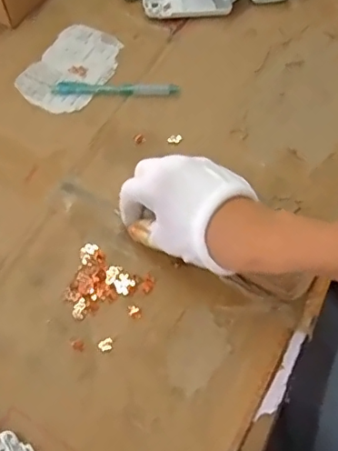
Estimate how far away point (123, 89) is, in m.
0.547
